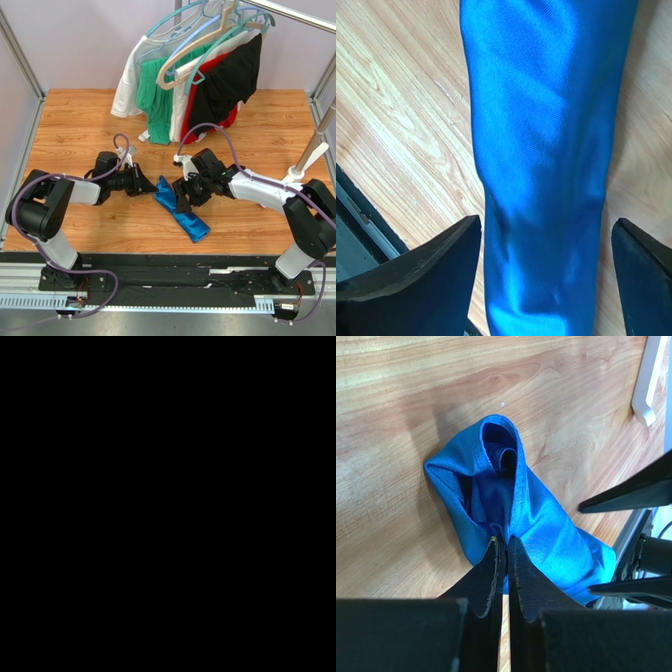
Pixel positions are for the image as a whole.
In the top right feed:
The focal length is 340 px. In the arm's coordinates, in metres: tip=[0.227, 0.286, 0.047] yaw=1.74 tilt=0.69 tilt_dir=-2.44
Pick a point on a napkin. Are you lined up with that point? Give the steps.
Napkin: pixel (546, 155)
Spot straight below the gripper: (544, 223)
Error right in the image ≈ 0.004 m
Error up in the image ≈ 0.033 m
Image right, in the arm's axes = (cos(yaw), sin(yaw)) = (cos(1.74), sin(1.74)) = (-0.168, 0.986)
Image up, in the arm's axes = (-sin(yaw), cos(yaw)) = (-0.986, -0.168)
Move = error right * image right + error up * image up = 0.004 * (-0.168, 0.986) + 0.033 * (-0.986, -0.168) = (-0.033, -0.002) m
Goal = tip + move = (0.227, 0.286) + (-0.033, -0.002) = (0.194, 0.284) m
Length of the move = sqrt((-0.033)^2 + (-0.002)^2) = 0.033 m
Lined up (within 0.02 m)? 0.033 >= 0.02, so no
